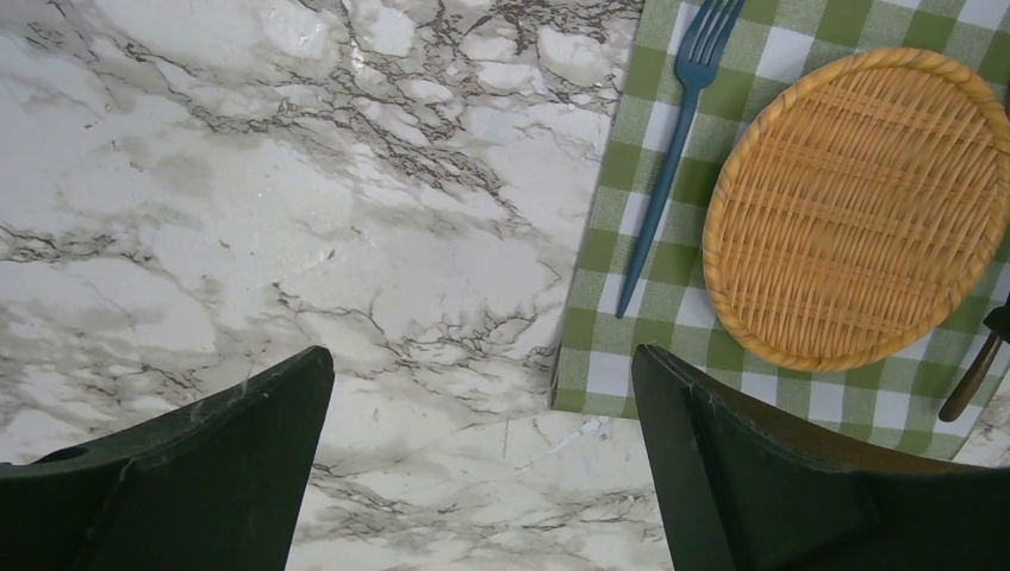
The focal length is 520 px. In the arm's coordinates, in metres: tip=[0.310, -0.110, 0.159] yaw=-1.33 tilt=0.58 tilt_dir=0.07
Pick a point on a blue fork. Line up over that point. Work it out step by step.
Blue fork: pixel (699, 54)
Going straight down, the gripper lands at: (465, 247)
Error right in the picture: about 0.121 m
Error up in the picture: about 0.099 m
Picture right, in the arm's axes = (cos(yaw), sin(yaw)) = (cos(-1.33), sin(-1.33)) = (0.238, -0.971)
Picture up, in the arm's axes = (-sin(yaw), cos(yaw)) = (0.971, 0.238)
Move = error right * picture right + error up * picture up = 0.121 * (0.238, -0.971) + 0.099 * (0.971, 0.238) = (0.125, -0.094) m
Goal = tip + move = (0.310, -0.110) + (0.125, -0.094) = (0.435, -0.204) m
Length of the move = sqrt(0.125^2 + (-0.094)^2) = 0.156 m
Lined up before the move (within 0.02 m)? 0.156 >= 0.02, so no
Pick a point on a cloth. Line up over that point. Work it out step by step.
Cloth: pixel (874, 401)
Going straight down, the gripper lands at: (465, 247)
Error right in the picture: about 0.267 m
Error up in the picture: about -0.109 m
Picture right, in the arm's axes = (cos(yaw), sin(yaw)) = (cos(-1.33), sin(-1.33)) = (0.238, -0.971)
Picture up, in the arm's axes = (-sin(yaw), cos(yaw)) = (0.971, 0.238)
Move = error right * picture right + error up * picture up = 0.267 * (0.238, -0.971) + (-0.109) * (0.971, 0.238) = (-0.042, -0.285) m
Goal = tip + move = (0.310, -0.110) + (-0.042, -0.285) = (0.268, -0.395) m
Length of the move = sqrt((-0.042)^2 + (-0.285)^2) = 0.288 m
Lined up before the move (within 0.02 m)? 0.288 >= 0.02, so no
